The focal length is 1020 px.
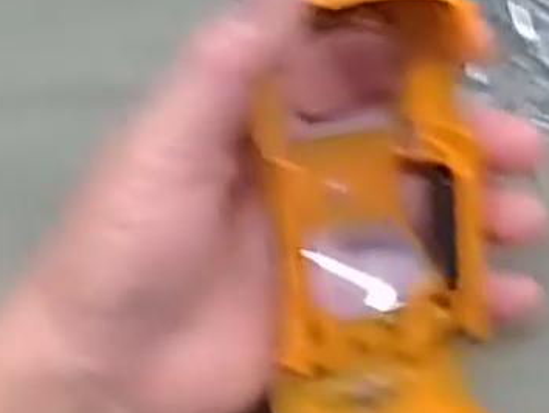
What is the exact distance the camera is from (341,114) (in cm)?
27.8

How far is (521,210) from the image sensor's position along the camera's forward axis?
0.27 metres

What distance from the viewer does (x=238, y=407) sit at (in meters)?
0.27

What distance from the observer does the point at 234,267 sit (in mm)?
261

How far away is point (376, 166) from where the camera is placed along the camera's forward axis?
28.3cm

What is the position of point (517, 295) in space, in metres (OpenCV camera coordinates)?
(0.064, 0.023, 0.281)

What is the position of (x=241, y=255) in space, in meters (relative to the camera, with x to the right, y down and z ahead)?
(-0.009, 0.012, 0.263)

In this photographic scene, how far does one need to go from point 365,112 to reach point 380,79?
0.01 meters

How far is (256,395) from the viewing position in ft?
0.88

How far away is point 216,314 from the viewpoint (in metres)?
0.26

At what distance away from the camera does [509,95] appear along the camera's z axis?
308 millimetres

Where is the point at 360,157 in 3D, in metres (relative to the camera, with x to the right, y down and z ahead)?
(0.023, -0.014, 0.282)

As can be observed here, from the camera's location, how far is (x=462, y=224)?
0.27 metres
